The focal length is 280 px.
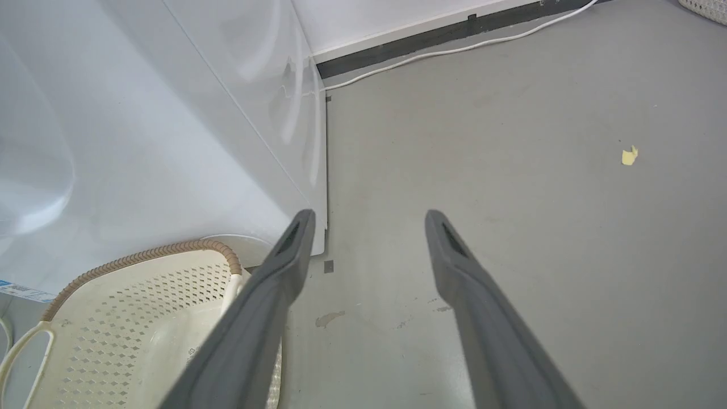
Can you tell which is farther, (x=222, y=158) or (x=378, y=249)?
(x=378, y=249)

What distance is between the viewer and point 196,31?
22.6cm

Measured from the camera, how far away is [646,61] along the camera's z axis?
0.512 m

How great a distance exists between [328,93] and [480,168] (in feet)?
1.435

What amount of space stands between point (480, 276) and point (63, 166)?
37.3 centimetres

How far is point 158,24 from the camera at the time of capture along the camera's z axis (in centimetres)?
18.4

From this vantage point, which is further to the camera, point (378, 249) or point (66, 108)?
point (378, 249)

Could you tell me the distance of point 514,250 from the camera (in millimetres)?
392

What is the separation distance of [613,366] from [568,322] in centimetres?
5.9

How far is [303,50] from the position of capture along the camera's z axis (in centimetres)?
59.9

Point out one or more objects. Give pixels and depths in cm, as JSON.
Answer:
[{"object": "white washing machine", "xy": [142, 142], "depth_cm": 22.5}]

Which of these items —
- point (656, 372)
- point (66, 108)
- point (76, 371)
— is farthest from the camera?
point (76, 371)

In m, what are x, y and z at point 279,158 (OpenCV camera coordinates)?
(-0.099, -0.051, 0.340)

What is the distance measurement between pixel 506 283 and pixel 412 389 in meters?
0.184

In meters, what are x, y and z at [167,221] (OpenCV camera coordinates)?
(-0.225, 0.025, 0.319)

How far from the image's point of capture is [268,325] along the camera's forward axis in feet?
0.218

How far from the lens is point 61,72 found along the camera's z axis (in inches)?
6.82

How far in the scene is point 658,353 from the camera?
0.945 feet
